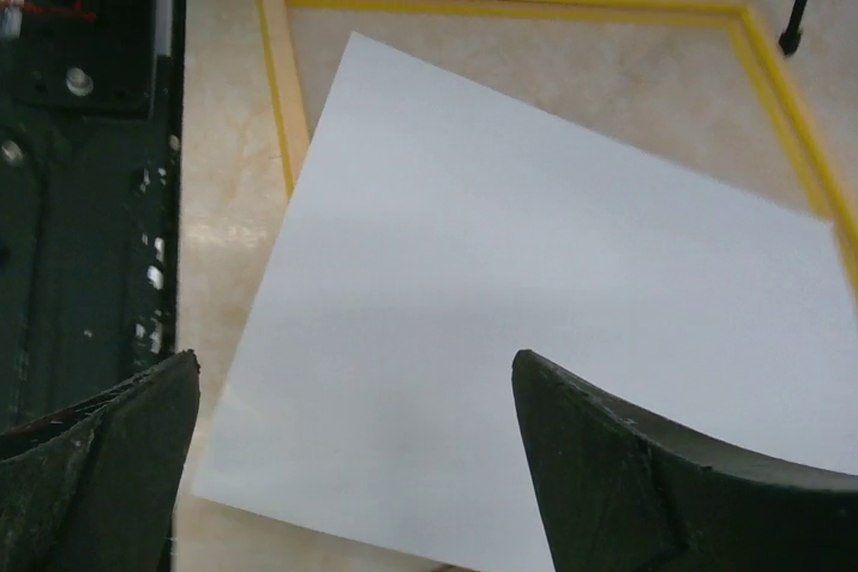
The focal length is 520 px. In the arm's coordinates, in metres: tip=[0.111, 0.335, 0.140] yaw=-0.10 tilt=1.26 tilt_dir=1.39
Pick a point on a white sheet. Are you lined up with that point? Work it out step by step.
White sheet: at (495, 234)
Where the gripper would land, going straight down: (298, 422)
Offset right in the picture ≈ 0.117 m
Offset up in the picture ≈ 0.121 m
Picture right, in the arm's axes = (cos(yaw), sin(yaw)) = (cos(-0.10), sin(-0.10)) = (0.995, -0.100)
Picture up, in the arm's axes = (-sin(yaw), cos(yaw)) = (0.100, 0.995)
Move = offset right × picture right + offset up × picture up = 0.117 × (0.995, -0.100) + 0.121 × (0.100, 0.995) = (0.129, 0.109) m
Target = tip + move = (0.111, 0.335) + (0.129, 0.109) = (0.240, 0.444) m
Distance to move = √(0.129² + 0.109²) = 0.169 m
Lined up (within 0.02 m)? 0.169 ≥ 0.02, so no
